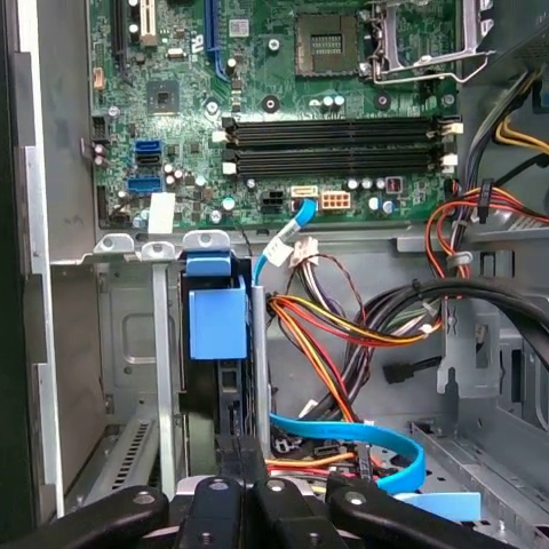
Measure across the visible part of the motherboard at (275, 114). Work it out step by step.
Actual span ≈ 24.2 cm
Edges: (93, 114), (454, 114)
Span in pixels = 454 - 93 = 361 px
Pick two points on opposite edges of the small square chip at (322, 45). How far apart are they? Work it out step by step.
Actual span ≈ 4.0 cm
Edges: (296, 45), (357, 45)
Span in pixels = 357 - 296 = 61 px
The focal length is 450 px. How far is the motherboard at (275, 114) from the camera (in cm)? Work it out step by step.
Depth = focal length · actual span / span in pixels = 450 · 24.2 / 361 = 30.2 cm
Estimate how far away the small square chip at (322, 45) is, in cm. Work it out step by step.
Depth = focal length · actual span / span in pixels = 450 · 4.0 / 61 = 29.5 cm
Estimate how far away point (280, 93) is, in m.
0.302
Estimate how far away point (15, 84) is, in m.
0.153
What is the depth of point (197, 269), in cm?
16.3
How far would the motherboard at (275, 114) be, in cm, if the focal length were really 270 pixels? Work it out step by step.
Depth = focal length · actual span / span in pixels = 270 · 24.2 / 361 = 18.1 cm
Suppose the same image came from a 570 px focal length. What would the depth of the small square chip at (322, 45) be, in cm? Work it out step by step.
Depth = focal length · actual span / span in pixels = 570 · 4.0 / 61 = 37.4 cm
